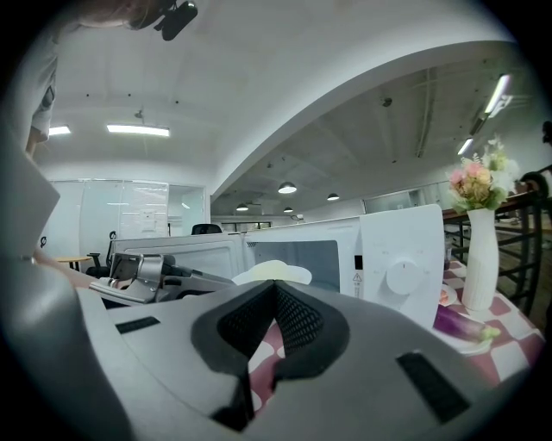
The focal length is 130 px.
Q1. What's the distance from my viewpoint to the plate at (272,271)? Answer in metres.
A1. 0.23 m from the camera.

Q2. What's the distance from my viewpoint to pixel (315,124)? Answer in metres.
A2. 2.39 m from the camera.

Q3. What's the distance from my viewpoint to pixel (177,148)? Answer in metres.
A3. 2.66 m from the camera.

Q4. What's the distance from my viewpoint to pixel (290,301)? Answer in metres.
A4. 0.08 m from the camera.

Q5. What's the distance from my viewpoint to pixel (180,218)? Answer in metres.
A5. 2.82 m from the camera.

